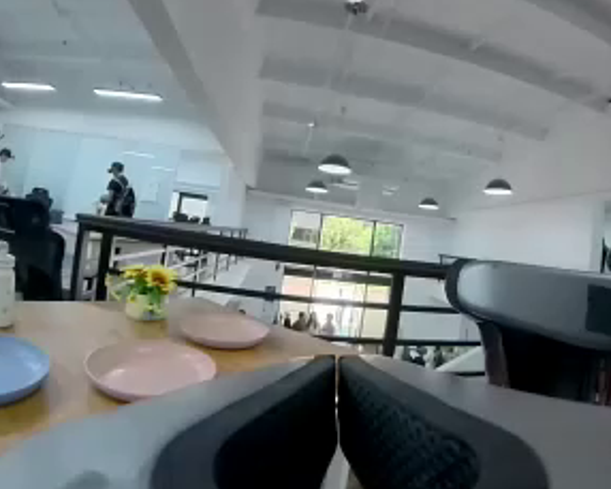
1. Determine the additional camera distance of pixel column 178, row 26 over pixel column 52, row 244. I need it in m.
0.29
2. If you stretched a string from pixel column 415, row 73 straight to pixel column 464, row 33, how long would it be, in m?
1.06
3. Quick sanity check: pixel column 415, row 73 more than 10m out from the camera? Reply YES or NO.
NO
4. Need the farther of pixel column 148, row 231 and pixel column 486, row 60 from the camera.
pixel column 486, row 60
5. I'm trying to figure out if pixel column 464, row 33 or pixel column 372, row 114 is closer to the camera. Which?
pixel column 464, row 33
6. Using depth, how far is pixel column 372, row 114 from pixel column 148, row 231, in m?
4.82
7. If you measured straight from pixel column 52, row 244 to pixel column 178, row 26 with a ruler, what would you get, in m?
1.40
